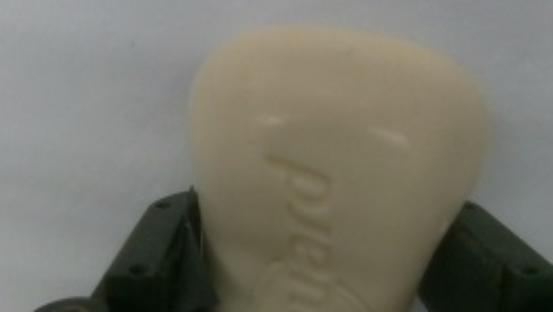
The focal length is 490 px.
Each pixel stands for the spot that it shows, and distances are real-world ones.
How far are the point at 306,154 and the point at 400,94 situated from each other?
0.02 metres

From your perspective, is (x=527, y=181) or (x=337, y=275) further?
(x=527, y=181)

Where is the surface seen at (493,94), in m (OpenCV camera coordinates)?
(0.046, -0.013, 0.104)

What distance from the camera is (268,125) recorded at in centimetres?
7.4

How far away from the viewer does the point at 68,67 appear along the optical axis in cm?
10.8

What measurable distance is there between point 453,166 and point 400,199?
0.01 metres

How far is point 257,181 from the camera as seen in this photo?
7.6 cm

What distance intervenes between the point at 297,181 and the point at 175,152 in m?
0.04

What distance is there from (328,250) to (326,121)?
21 mm

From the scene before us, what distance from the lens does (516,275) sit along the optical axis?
0.223 feet

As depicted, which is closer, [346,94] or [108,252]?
[346,94]

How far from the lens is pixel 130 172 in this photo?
4.47 inches

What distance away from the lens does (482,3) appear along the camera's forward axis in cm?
10.0

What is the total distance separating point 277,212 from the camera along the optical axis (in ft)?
0.25

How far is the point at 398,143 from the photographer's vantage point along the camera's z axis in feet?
0.25

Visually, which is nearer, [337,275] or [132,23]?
[337,275]

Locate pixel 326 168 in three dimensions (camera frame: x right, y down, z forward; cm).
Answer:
(0.8, 0.2, 7.5)

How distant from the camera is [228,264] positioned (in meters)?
0.08

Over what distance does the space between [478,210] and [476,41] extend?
0.04 metres

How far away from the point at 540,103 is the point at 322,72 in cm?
5.7

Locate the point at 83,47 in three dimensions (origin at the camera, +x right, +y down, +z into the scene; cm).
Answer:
(-4.2, -2.3, 10.6)
